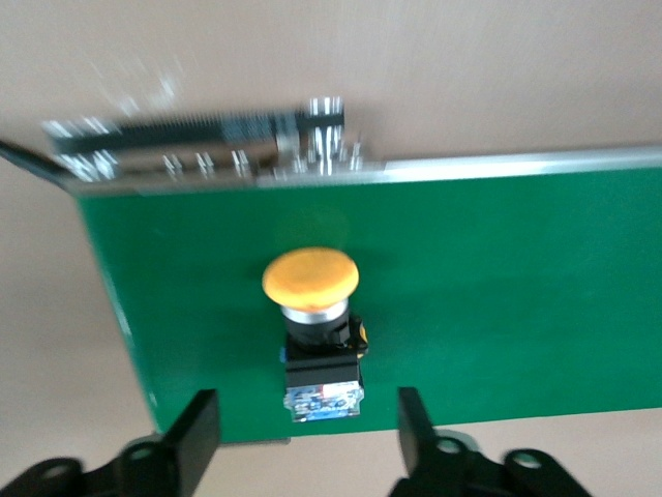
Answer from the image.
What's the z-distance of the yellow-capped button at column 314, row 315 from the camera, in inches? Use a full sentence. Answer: Relative to the camera, the yellow-capped button at column 314, row 315 sits at a depth of 6.8 in.
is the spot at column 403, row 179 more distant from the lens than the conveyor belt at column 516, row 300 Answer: Nope
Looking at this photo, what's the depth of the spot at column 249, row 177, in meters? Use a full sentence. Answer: The spot at column 249, row 177 sits 0.167 m from the camera.
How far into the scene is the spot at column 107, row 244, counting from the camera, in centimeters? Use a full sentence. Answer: The spot at column 107, row 244 lies at roughly 17.8 cm from the camera.
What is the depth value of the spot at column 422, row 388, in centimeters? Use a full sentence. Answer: The spot at column 422, row 388 has a depth from the camera of 21.8 cm.
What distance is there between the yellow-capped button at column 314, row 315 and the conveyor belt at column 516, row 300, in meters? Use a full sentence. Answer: The 3D distance between the yellow-capped button at column 314, row 315 and the conveyor belt at column 516, row 300 comes to 0.101 m.
